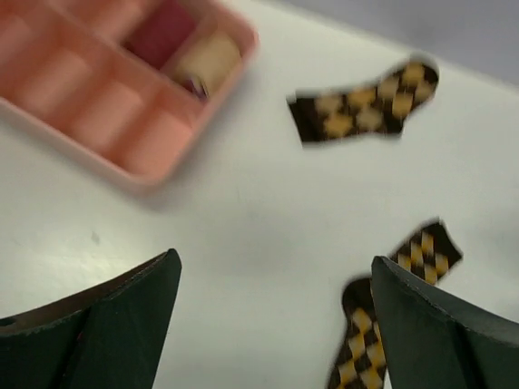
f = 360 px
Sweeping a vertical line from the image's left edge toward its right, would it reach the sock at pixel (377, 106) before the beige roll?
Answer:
No
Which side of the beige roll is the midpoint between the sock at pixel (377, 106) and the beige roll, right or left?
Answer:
Right
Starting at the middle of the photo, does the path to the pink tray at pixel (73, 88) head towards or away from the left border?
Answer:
Towards
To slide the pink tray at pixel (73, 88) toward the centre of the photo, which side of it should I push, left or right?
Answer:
Left
